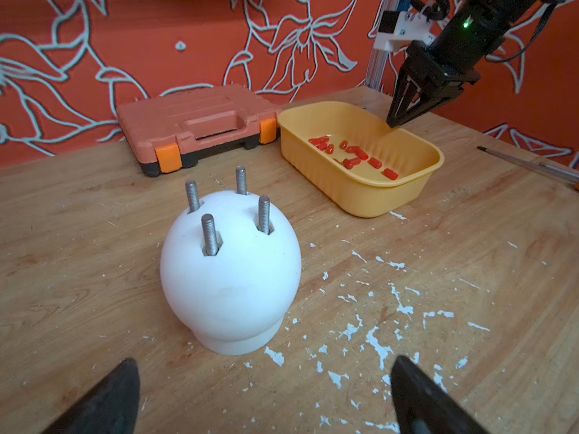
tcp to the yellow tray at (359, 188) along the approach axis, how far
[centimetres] The along-axis distance from the fingertips to the yellow tray at (359, 188) works out to 25.3 centimetres.
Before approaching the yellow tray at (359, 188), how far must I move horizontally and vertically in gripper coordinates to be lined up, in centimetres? In the gripper's frame, pointing the fingers straight at the yellow tray at (359, 188) calls for a shift of 12.2 centimetres to the right and 3.0 centimetres down.
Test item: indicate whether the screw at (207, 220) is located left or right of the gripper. The screw at (207, 220) is positioned to the gripper's left.
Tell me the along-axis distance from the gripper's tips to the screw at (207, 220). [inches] For the fingertips to be even with the screw at (207, 220), the arm must advance 3.3 inches.
